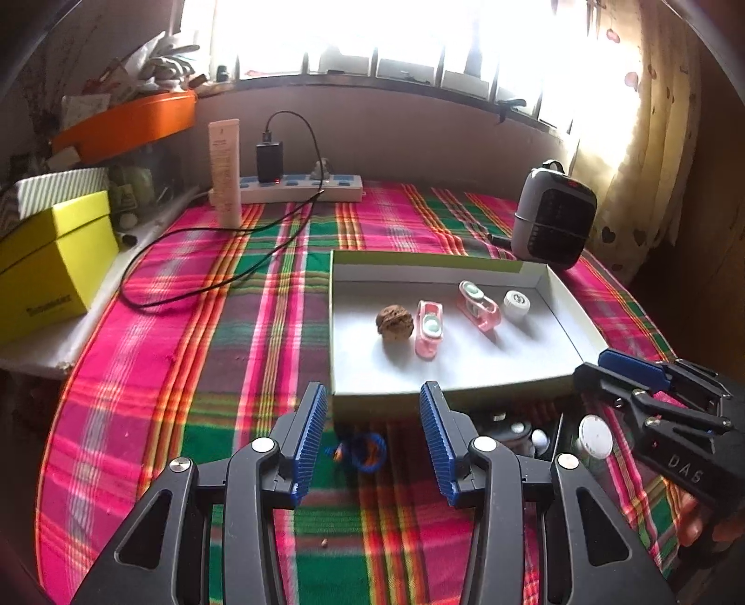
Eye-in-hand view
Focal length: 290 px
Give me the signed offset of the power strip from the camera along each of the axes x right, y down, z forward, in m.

(-0.118, -0.199, 0.403)

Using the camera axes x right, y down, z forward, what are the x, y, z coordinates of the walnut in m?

(0.016, 0.005, 0.208)

